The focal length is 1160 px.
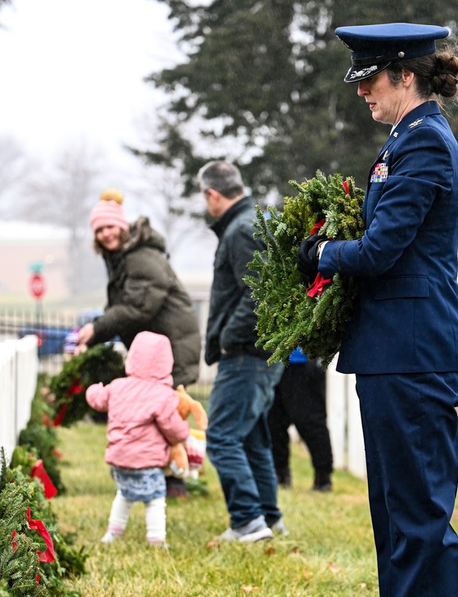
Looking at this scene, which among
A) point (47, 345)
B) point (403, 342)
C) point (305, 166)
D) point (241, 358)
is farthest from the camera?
point (47, 345)

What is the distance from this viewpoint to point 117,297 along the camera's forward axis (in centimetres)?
754

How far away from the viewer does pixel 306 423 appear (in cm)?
909

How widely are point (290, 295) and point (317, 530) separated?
3613mm

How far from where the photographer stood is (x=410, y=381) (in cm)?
366

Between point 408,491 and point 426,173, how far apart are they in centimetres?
101

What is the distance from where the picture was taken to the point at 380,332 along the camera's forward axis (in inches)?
146

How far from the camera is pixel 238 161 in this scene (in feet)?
68.3

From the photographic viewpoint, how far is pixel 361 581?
5.71 meters

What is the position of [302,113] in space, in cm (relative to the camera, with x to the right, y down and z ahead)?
(125, -313, 1965)

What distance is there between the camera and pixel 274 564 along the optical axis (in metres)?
5.91

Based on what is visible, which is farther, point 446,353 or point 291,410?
point 291,410

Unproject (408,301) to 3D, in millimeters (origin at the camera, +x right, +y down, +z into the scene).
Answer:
(572, 9, 3692)

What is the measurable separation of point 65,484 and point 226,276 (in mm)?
3527

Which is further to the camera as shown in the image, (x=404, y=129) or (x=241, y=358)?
(x=241, y=358)

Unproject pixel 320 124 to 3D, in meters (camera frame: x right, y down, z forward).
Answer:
(1.51, -2.87, 19.14)

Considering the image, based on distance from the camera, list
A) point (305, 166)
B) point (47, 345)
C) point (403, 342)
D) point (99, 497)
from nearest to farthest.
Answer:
1. point (403, 342)
2. point (99, 497)
3. point (305, 166)
4. point (47, 345)

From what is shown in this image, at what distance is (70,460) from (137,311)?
186 inches

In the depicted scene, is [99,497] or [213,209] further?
[99,497]

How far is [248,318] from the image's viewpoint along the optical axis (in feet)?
21.4

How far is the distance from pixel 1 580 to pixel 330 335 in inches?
52.1

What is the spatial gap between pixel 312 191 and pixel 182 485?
5.21 metres

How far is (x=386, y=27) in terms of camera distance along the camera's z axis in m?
3.80
